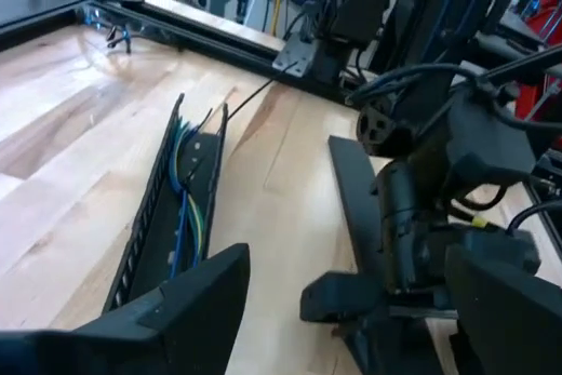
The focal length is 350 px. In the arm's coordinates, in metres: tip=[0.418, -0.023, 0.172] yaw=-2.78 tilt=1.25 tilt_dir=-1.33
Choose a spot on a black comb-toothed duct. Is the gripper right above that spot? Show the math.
Black comb-toothed duct: pixel (154, 221)
Spot straight below the gripper: below the image
Offset right in the image ≈ -0.103 m
Offset up in the image ≈ 0.145 m
Image right, in the arm's axes = (cos(yaw), sin(yaw)) = (cos(-2.78), sin(-2.78)) = (-0.935, -0.354)
Image up, in the arm's axes = (-sin(yaw), cos(yaw)) = (0.354, -0.935)
Move = offset right × image right + offset up × image up = -0.103 × (-0.935, -0.354) + 0.145 × (0.354, -0.935) = (0.148, -0.099) m
Target = tip + move = (0.418, -0.023) + (0.148, -0.099) = (0.566, -0.122) m
Length of the move = √(0.148² + (-0.099)²) = 0.178 m
Lined up (within 0.02 m)? 0.178 ≥ 0.02, so no
